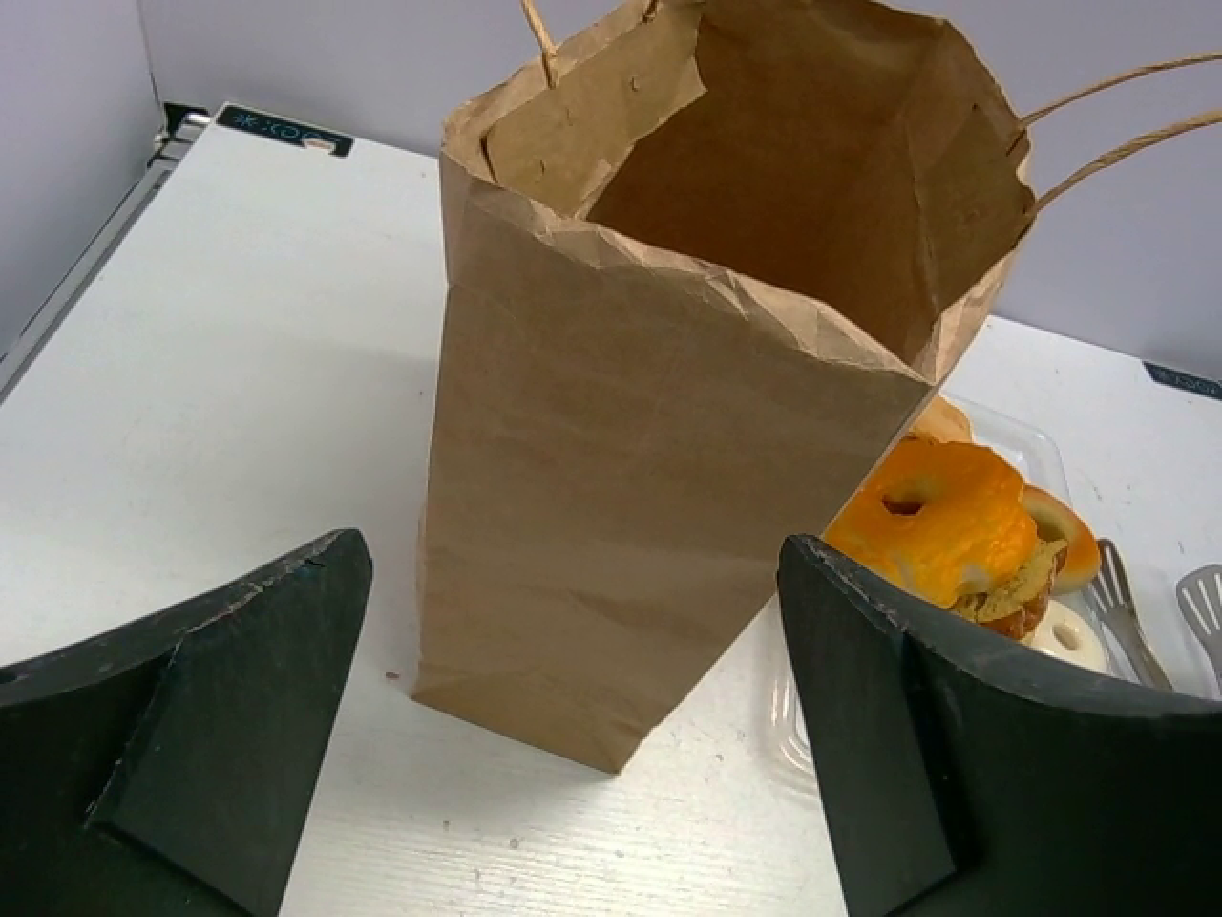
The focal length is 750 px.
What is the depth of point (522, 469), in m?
0.227
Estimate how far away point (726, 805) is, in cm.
40.7
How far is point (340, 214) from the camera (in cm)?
60.6
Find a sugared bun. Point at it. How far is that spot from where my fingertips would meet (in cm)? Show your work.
Where the fingertips would meet: at (569, 550), depth ≈ 14.9 cm
Sugared bun: at (1058, 524), depth ≈ 55.0 cm
Ahead = object depth - fingertip depth = 55.0 - 14.9 = 40.1 cm
Right of the fingertips ≈ 34.7 cm
Down from the fingertips ≈ 2.7 cm
Distance = √(ahead² + right² + down²) = √(40.1² + 34.7² + 2.7²) = 53.1 cm
